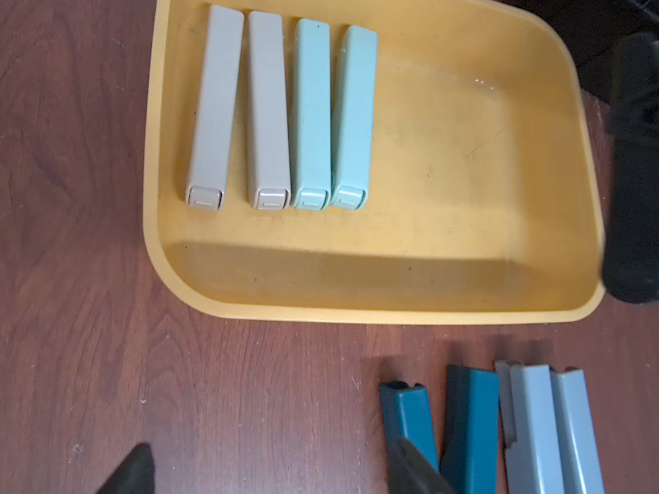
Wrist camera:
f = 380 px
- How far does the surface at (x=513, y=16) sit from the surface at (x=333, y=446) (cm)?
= 36.8
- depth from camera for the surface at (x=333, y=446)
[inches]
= 11.6
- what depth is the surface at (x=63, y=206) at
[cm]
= 24.1
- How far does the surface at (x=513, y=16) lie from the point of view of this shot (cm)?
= 35.1
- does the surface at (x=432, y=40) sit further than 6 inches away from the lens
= Yes.
